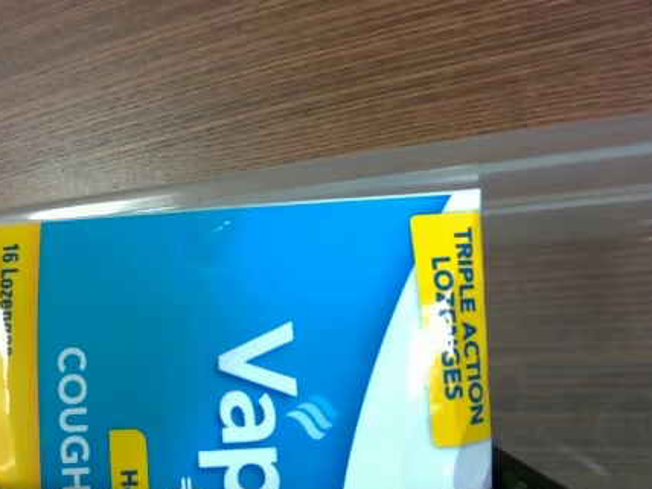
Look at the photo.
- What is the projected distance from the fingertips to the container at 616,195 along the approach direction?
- 8 cm
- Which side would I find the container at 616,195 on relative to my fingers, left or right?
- right
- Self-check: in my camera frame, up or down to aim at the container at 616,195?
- up
